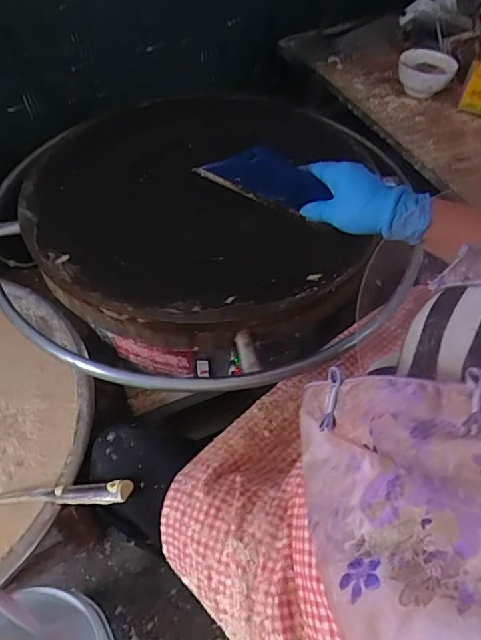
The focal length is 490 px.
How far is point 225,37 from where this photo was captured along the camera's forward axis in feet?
3.676

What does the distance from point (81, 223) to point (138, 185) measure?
112 mm

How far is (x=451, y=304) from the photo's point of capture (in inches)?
13.17

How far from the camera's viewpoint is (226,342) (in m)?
0.666

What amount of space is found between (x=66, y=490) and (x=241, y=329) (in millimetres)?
300

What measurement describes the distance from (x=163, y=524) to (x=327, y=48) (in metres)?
1.044

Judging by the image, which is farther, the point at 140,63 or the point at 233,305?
the point at 140,63

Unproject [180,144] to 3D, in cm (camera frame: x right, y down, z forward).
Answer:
(-10.1, -29.7, 82.3)

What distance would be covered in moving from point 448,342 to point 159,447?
1.330 feet

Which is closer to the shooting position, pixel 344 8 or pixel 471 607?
pixel 471 607

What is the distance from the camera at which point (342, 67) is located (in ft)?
3.427

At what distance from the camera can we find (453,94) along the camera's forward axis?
0.986 metres

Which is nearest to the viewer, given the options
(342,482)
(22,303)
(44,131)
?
(342,482)

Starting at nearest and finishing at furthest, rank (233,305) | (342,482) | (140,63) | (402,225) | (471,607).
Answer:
(471,607) < (342,482) < (402,225) < (233,305) < (140,63)

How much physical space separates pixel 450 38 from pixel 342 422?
1046mm

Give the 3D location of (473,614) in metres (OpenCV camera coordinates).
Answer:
(0.089, 0.113, 0.187)

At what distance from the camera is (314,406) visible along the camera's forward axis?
0.319 meters

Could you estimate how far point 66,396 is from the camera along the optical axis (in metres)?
0.803

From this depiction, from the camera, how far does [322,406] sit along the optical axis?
0.311 m

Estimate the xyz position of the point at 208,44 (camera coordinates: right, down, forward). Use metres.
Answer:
(-0.073, -0.635, 1.124)

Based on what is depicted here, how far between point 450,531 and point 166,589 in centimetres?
87.3

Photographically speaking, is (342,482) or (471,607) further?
(342,482)

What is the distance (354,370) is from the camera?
27.78 inches
